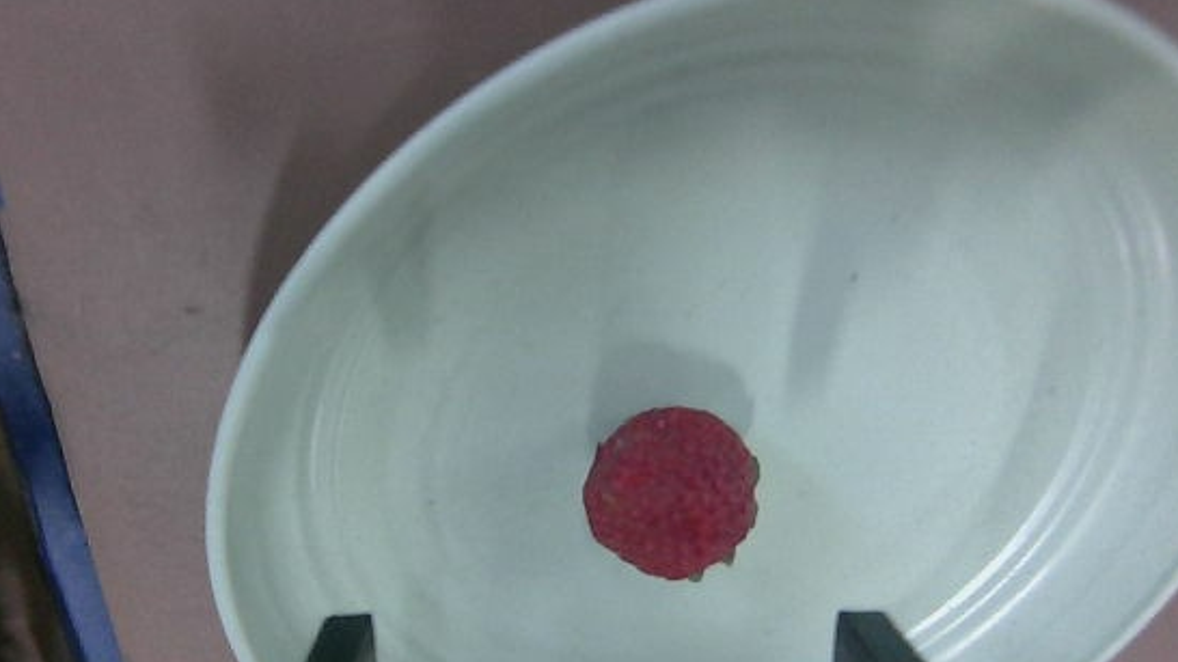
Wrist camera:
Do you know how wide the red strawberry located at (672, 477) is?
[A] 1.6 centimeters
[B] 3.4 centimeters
[B]
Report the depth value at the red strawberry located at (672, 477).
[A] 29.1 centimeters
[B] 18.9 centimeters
[B]
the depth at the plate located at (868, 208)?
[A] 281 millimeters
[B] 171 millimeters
[B]
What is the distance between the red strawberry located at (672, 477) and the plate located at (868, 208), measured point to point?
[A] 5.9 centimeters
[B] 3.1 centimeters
[A]
